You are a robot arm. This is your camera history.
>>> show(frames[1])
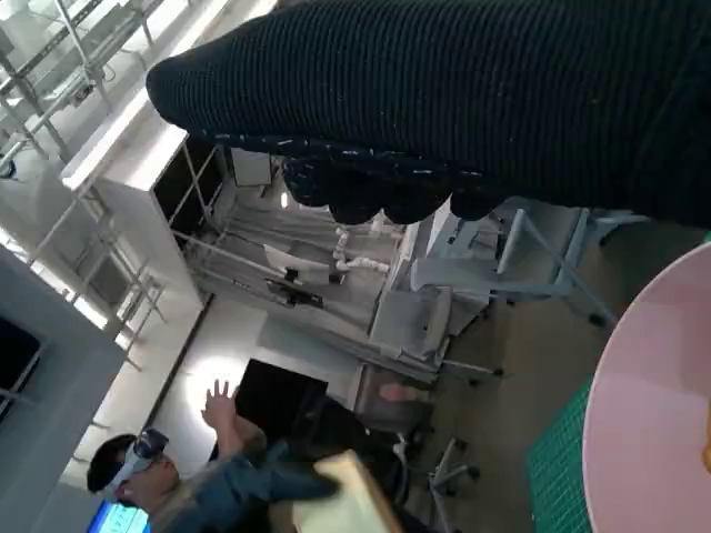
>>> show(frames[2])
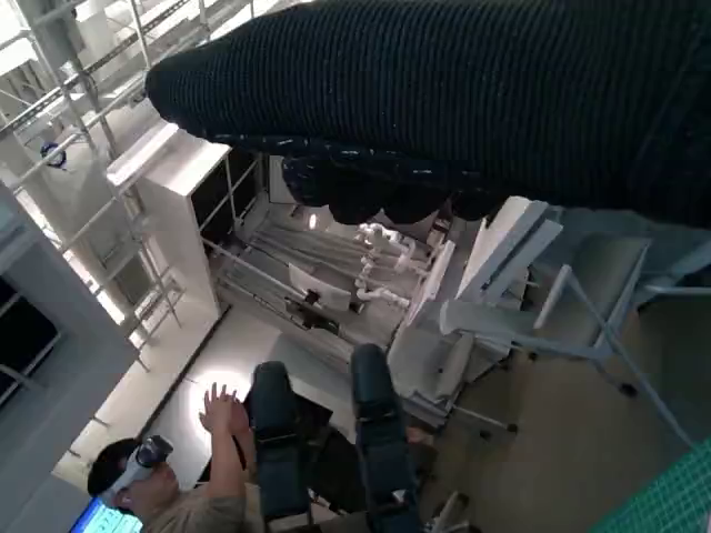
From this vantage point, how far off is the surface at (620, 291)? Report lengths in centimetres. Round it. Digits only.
123
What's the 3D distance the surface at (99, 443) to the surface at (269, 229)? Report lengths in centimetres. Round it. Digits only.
268
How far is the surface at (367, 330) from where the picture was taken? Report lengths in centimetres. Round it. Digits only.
450
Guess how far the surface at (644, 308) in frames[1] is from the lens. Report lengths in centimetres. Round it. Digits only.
29
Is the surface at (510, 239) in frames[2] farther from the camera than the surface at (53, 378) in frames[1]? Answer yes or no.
no
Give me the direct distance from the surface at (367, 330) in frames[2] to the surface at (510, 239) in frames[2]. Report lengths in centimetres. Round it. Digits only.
317
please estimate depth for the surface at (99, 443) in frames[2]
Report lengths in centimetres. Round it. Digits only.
384
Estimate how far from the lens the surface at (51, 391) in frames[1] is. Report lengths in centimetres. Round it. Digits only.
299
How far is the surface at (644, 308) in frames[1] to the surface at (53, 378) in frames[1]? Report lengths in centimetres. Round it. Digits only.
362
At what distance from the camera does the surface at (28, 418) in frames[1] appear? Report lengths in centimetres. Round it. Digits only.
291
